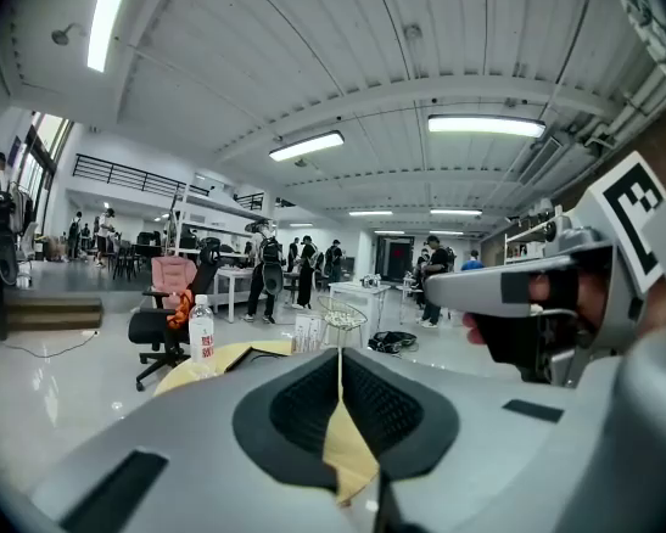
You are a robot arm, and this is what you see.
### Between the spot at (334,253) and the spot at (481,359), which is at greater depth?
The spot at (334,253).

### Would you say the spot at (309,332) lies more than 1.5m from where the camera is?
No.

### Give me the range from the camera to the table at (184,374).
0.40m.

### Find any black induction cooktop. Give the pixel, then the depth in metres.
Black induction cooktop not found.

